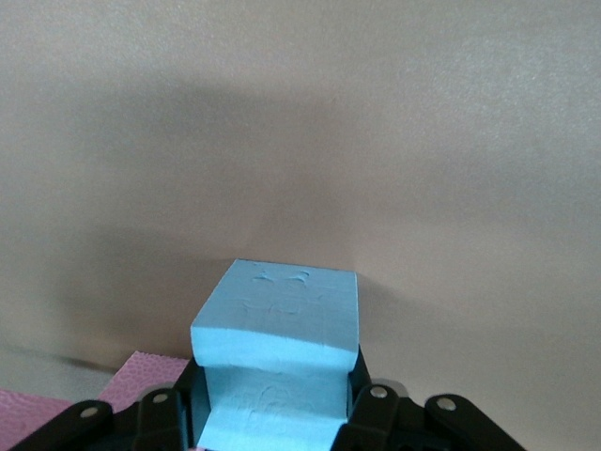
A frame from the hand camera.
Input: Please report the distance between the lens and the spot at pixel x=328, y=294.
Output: approx. 6.0 inches
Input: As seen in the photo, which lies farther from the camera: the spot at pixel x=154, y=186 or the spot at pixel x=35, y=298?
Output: the spot at pixel x=35, y=298
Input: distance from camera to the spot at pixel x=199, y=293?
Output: approx. 7.4 inches
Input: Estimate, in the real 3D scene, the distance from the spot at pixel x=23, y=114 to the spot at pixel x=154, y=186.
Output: approx. 2.8 inches
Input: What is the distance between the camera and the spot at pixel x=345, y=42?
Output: approx. 5.7 inches
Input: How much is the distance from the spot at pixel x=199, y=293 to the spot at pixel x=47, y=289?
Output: approx. 3.6 inches
